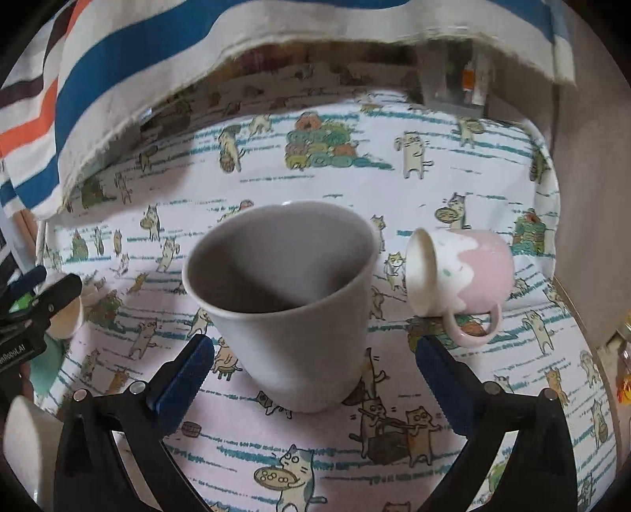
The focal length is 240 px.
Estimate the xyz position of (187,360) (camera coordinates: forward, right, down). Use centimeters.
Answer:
(8.1, -5.0, 3.7)

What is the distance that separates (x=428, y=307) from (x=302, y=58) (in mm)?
392

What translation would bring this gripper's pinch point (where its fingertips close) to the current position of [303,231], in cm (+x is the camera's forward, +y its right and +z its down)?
(0.2, -0.7, -5.5)

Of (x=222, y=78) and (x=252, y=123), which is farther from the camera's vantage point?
(x=222, y=78)

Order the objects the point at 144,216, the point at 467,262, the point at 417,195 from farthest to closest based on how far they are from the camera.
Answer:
1. the point at 144,216
2. the point at 417,195
3. the point at 467,262

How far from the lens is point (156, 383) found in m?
0.065

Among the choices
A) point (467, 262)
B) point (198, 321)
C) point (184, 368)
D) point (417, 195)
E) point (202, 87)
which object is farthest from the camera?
point (202, 87)

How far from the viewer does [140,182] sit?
0.848ft

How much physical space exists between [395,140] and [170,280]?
0.984ft

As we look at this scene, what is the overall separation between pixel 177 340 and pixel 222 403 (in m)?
0.082

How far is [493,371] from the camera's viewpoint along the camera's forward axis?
13.9cm

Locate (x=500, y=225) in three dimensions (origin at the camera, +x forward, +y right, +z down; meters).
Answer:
(0.231, 0.228, -0.050)

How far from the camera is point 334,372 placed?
10.5cm

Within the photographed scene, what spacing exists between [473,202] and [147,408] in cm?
30.6

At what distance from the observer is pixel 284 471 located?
4.19 inches

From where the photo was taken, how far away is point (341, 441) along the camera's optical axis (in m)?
0.119

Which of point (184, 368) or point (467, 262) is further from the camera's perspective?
point (467, 262)

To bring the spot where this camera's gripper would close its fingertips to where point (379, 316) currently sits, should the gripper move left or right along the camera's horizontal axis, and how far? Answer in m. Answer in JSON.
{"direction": "right", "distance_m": 0.056}

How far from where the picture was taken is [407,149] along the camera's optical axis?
21.5 cm

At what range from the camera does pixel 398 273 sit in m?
0.252

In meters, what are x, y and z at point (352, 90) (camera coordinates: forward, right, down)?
(0.266, 0.051, -0.240)

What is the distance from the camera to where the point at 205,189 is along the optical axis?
26.4 cm

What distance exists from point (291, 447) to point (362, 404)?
0.178 feet

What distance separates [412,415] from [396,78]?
1.391 feet

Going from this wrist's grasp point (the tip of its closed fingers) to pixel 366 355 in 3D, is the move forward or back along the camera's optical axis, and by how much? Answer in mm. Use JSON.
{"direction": "forward", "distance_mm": 39}

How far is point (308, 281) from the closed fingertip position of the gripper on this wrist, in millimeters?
33

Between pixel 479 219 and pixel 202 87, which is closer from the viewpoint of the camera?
pixel 479 219
